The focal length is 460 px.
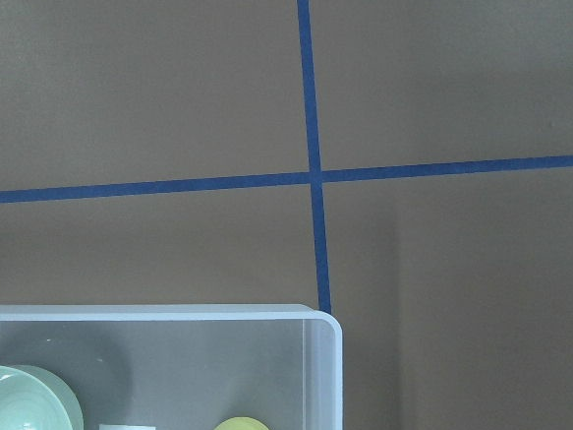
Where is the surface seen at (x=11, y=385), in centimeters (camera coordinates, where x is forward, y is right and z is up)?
(37.1, -22.6, -14.0)

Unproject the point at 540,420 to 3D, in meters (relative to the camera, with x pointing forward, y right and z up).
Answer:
(0.380, 0.211, -0.171)

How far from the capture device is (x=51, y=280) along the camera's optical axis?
379 millimetres

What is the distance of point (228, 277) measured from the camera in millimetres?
382

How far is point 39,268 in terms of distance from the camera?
379mm

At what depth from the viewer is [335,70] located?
0.39 m

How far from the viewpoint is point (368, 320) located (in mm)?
382

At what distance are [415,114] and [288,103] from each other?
0.11m

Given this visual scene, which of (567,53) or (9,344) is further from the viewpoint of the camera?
(567,53)

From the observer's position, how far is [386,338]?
38.2cm

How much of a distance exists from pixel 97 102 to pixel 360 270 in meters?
0.26

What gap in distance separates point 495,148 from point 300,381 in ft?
0.84

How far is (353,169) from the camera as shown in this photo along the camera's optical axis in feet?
1.28

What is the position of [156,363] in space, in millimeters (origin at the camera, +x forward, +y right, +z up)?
(374, -106, -122)

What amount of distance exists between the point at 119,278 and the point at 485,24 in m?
0.38

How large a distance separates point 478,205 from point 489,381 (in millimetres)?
147

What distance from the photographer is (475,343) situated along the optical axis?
383mm

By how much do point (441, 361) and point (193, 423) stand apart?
0.693 feet

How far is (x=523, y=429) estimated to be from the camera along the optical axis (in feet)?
1.24
